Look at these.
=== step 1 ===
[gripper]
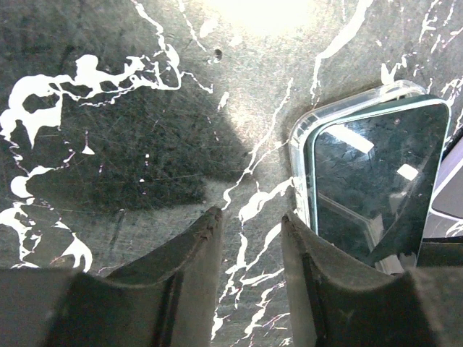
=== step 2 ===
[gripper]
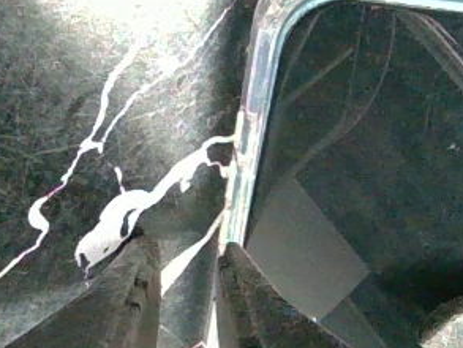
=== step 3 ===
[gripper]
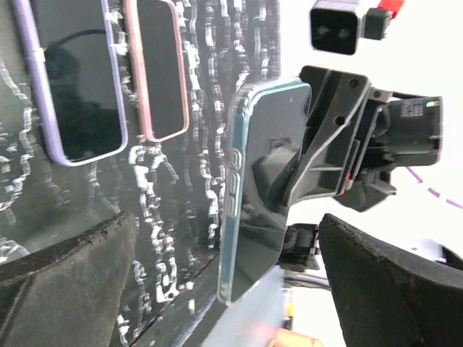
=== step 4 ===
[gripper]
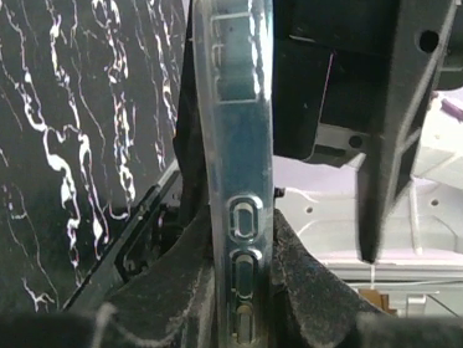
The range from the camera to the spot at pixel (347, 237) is 0.524 meters.
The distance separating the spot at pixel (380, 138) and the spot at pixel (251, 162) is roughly 0.101 meters.
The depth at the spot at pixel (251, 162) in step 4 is 0.087 meters.
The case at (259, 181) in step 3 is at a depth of 0.178 meters.
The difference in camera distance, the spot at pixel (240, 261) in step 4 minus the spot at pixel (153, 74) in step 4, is -0.527 meters.
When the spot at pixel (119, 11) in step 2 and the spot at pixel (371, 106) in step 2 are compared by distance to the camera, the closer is the spot at pixel (119, 11) in step 2.
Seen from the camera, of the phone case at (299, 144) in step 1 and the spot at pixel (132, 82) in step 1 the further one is the phone case at (299, 144) in step 1.
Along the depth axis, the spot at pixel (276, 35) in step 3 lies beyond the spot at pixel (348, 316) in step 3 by 0.615 meters.
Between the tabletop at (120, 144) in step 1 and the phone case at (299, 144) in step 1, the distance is 0.078 meters.
